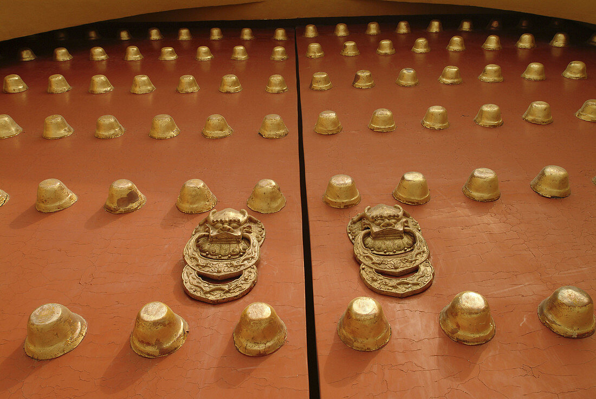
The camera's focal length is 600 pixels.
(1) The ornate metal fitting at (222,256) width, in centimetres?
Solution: 21.7
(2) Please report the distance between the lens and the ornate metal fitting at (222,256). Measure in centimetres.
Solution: 173.2
